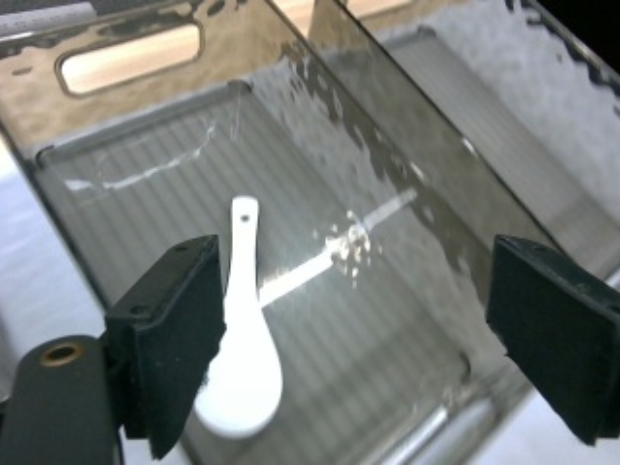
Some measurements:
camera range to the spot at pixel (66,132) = 25.9 cm
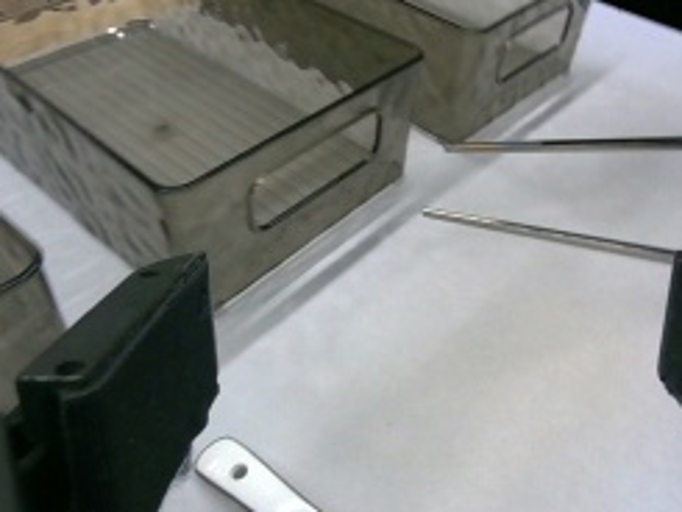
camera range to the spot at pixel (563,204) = 33.3 cm
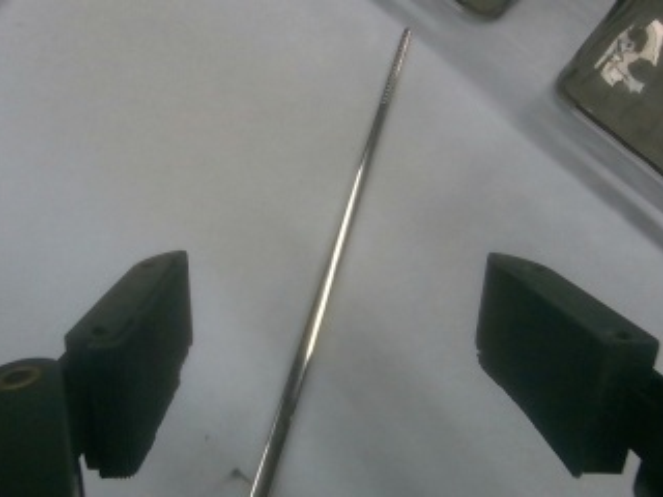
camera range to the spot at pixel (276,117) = 18.2 cm
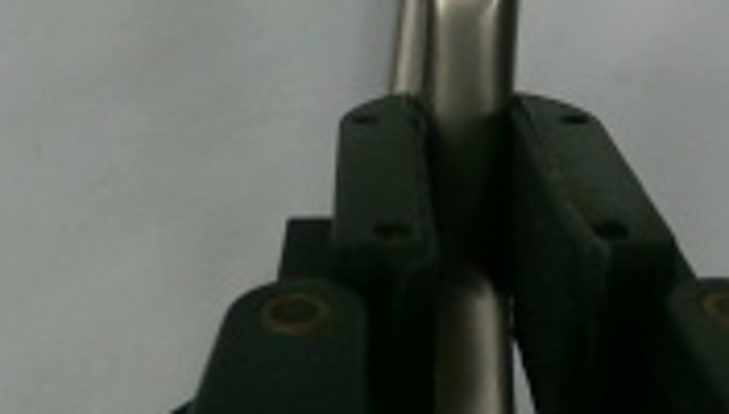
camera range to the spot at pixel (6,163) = 14.6 cm
